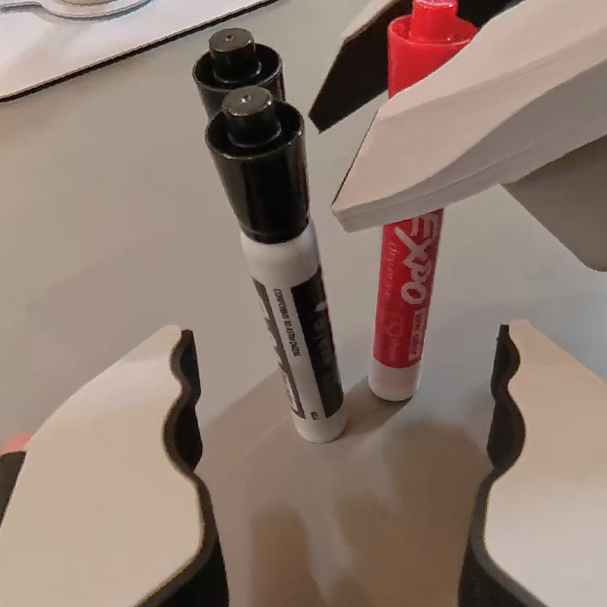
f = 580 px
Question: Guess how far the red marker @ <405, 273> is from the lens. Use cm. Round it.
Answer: The red marker @ <405, 273> appears at a camera distance of 16 cm.

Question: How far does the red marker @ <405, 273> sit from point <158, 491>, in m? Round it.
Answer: From point <158, 491> to the red marker @ <405, 273> it is 0.09 m.

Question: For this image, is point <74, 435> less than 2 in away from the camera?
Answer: No

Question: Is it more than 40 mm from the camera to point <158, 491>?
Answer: Yes

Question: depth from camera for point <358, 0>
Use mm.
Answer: Relative to the camera, point <358, 0> sits at a depth of 391 mm.

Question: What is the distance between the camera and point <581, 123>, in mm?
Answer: In this image, the depth of point <581, 123> is roughly 93 mm.

